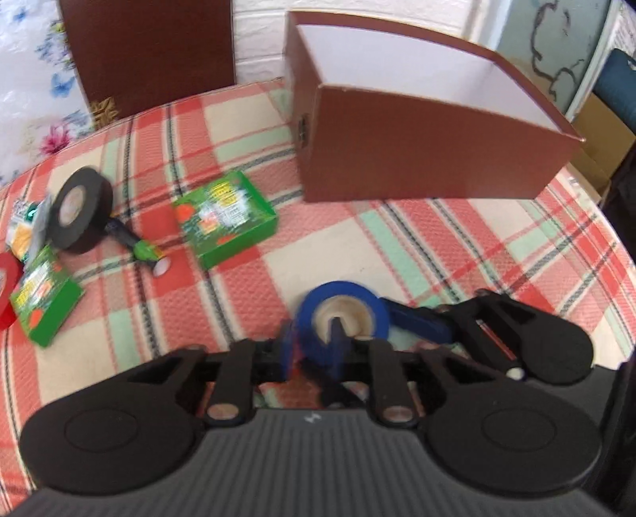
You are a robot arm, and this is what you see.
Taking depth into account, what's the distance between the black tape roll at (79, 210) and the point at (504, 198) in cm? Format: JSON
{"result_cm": 40.8}
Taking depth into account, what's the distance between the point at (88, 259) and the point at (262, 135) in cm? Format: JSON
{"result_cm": 20.0}
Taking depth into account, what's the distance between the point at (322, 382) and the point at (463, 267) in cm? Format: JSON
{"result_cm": 15.2}
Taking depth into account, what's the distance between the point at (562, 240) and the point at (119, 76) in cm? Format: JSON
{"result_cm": 56.1}
